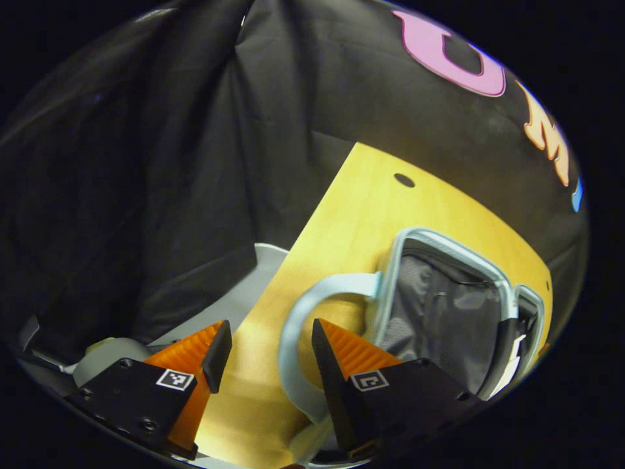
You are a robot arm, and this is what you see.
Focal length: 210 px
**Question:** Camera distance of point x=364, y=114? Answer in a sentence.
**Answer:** The estimated depth of point x=364, y=114 from the camera is 47.4 centimetres.

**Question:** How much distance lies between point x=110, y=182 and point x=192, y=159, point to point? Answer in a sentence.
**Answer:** The vector from point x=110, y=182 to point x=192, y=159 has a length of 23.6 centimetres.

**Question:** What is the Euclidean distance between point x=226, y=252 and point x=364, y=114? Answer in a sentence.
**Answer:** The Euclidean distance from point x=226, y=252 to point x=364, y=114 measures 70.7 centimetres.

